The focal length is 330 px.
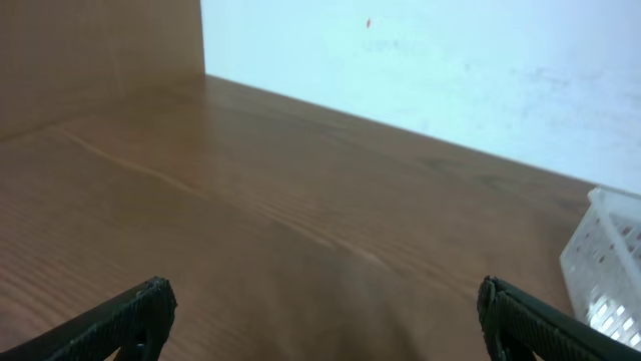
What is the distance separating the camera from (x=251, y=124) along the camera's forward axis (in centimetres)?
55.5

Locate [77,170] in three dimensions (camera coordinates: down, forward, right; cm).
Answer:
(-1.2, 39.4, -30.0)

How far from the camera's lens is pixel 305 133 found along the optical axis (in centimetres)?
55.2

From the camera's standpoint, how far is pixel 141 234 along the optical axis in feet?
1.065

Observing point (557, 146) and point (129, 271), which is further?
point (557, 146)

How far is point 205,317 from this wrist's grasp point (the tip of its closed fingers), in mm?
206

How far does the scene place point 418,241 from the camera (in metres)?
0.369

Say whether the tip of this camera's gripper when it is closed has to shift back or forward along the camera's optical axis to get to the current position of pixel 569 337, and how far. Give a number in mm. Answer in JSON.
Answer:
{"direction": "back", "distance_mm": 32}

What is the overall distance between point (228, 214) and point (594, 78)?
21.26 inches

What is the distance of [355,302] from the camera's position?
11.48 inches

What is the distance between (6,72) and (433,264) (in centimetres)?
56.4

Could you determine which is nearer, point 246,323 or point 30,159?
point 246,323

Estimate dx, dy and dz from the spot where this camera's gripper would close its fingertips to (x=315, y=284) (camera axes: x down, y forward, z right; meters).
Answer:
(0.062, 0.207, -0.005)

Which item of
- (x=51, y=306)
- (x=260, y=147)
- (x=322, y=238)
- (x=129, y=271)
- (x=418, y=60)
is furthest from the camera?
(x=418, y=60)

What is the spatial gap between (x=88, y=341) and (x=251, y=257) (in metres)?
0.258

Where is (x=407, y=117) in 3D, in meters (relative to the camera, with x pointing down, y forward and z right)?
(-0.116, 0.599, 0.155)

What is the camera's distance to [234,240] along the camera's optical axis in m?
0.334

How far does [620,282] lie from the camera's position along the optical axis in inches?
10.00

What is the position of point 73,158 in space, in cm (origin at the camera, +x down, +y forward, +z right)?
(-2.8, 41.4, -32.1)

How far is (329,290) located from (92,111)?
0.487 meters

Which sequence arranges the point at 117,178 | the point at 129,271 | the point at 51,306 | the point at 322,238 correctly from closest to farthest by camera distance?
the point at 51,306 → the point at 129,271 → the point at 322,238 → the point at 117,178

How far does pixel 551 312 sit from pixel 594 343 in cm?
1.2

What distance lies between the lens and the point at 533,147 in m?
0.539

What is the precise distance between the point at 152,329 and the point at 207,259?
0.234 metres

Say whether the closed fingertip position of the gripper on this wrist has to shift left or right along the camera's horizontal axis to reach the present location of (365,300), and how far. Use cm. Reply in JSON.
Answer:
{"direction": "right", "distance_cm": 3.9}

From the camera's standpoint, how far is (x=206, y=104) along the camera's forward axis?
599 millimetres

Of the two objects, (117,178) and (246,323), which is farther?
(117,178)
